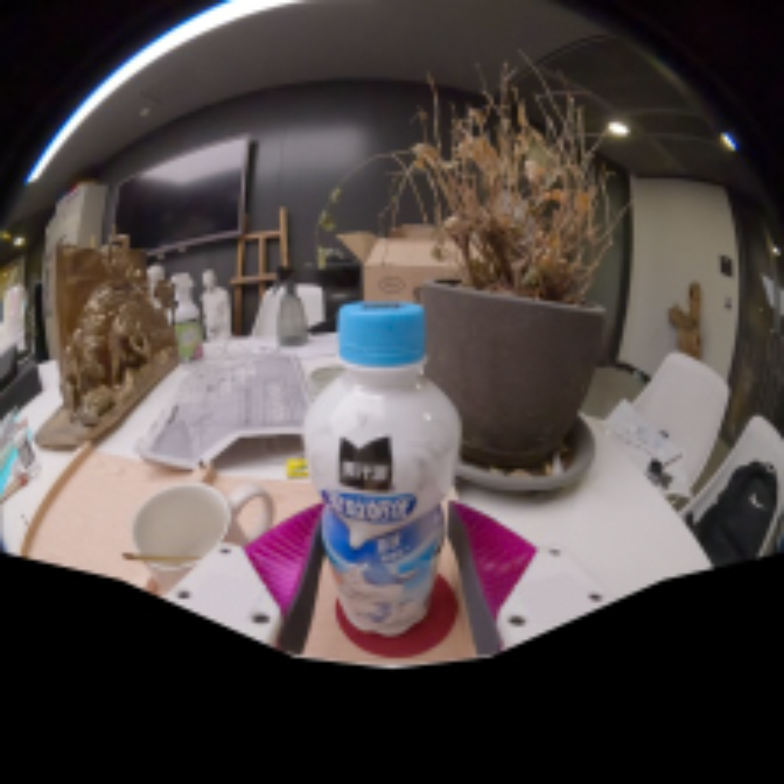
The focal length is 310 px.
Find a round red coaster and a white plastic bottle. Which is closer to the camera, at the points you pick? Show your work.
Round red coaster: at (442, 614), depth ≈ 17.8 cm
White plastic bottle: at (383, 442), depth ≈ 9.3 cm
Comparison: 9.3 < 17.8
Closer to the camera: white plastic bottle
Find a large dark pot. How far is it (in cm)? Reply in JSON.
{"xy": [519, 372], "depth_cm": 26.2}
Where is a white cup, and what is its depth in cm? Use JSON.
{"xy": [183, 519], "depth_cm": 18.4}
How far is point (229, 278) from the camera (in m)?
2.046
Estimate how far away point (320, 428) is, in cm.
10.1
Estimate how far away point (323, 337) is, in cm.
86.1
